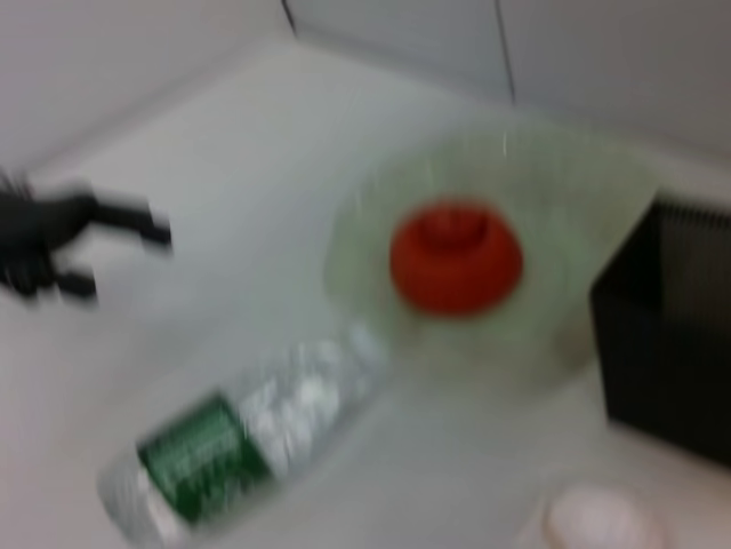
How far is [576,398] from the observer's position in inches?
15.51

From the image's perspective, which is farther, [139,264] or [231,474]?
[139,264]

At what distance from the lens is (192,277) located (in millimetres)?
588

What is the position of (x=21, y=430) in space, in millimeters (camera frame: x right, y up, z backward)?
(-257, -113, -510)

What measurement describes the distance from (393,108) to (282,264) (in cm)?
23.0

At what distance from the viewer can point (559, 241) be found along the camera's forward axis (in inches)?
18.98

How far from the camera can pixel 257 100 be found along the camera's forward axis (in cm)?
80.6

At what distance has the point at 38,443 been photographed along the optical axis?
49.6 centimetres

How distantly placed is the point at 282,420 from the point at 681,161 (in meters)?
0.343

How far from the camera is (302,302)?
52.3cm

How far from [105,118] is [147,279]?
0.339m

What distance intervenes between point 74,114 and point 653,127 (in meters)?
0.645

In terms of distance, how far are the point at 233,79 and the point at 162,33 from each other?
0.315 ft

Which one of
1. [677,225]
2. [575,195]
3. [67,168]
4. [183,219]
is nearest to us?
[677,225]

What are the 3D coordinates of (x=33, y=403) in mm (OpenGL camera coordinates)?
(-257, -96, -529)

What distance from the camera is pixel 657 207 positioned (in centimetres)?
33.6

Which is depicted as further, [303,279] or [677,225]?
[303,279]

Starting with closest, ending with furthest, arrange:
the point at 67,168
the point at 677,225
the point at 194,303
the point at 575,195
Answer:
1. the point at 677,225
2. the point at 575,195
3. the point at 194,303
4. the point at 67,168

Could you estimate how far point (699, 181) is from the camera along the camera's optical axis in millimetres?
492

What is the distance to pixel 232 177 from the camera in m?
0.691

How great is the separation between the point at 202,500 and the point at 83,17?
0.624m

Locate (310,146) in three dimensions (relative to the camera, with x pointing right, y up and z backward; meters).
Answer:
(-0.063, 0.129, -0.690)

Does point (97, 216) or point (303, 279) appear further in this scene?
point (303, 279)
